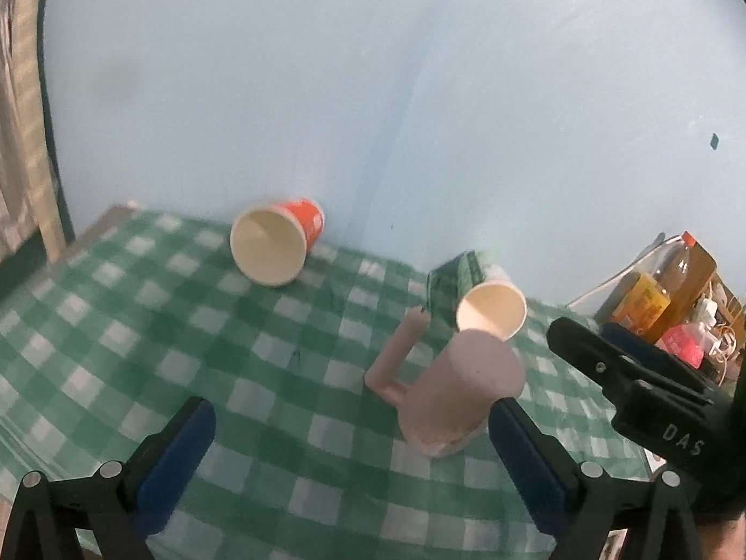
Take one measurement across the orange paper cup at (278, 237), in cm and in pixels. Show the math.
True size ≈ 8.6 cm
Endpoints: (272, 203), (287, 283)
Size in pixels = √((287 − 272)² + (283 − 203)²) = 81 px
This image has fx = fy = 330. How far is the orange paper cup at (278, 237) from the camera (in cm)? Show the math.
Depth = focal length × true size / size in pixels = 330 × 8.6 / 81 = 35.0 cm
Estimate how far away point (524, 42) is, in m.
0.262
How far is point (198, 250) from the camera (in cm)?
36.8
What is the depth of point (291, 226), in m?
0.325
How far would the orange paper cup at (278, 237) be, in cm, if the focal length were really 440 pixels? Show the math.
Depth = focal length × true size / size in pixels = 440 × 8.6 / 81 = 46.7 cm
